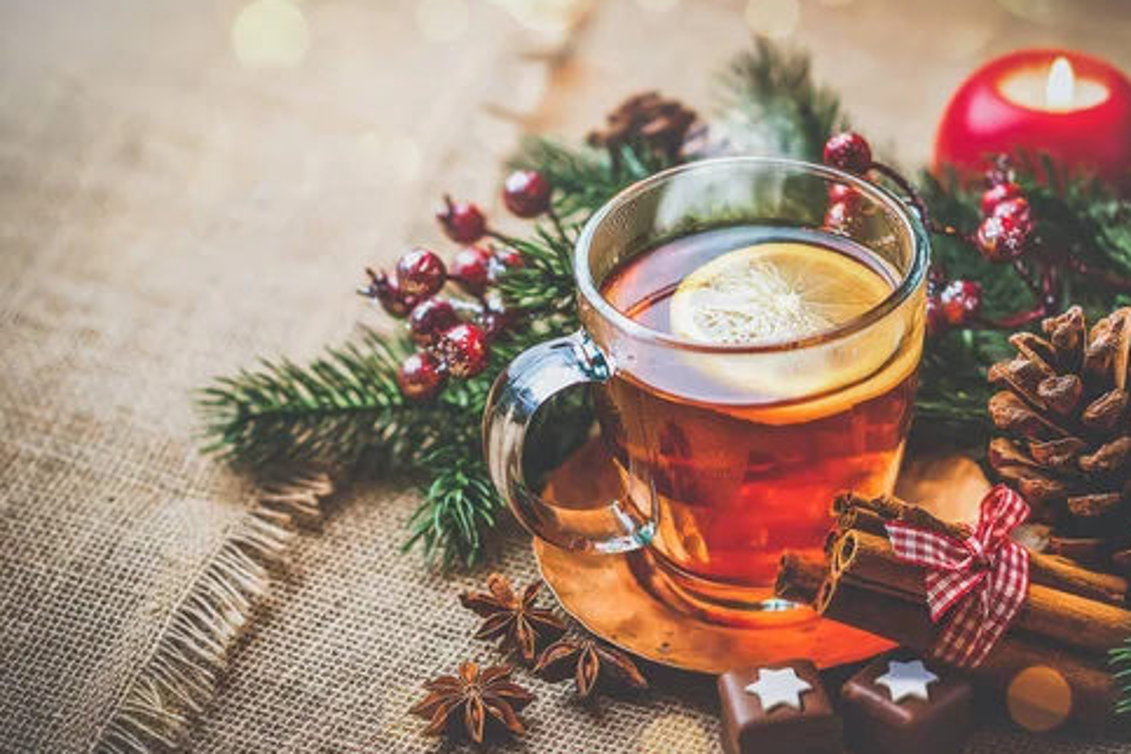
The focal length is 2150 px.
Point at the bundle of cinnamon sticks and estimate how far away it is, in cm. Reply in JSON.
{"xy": [902, 600], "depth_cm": 48.8}
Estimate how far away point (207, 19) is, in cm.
80.8
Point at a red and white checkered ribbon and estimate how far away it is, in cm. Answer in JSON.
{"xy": [970, 577], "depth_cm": 48.5}
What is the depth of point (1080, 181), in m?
0.61
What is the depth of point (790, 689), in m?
0.47
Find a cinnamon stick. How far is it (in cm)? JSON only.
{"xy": [926, 635], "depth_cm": 48.7}
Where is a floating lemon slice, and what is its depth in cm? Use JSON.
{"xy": [783, 317], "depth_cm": 50.3}
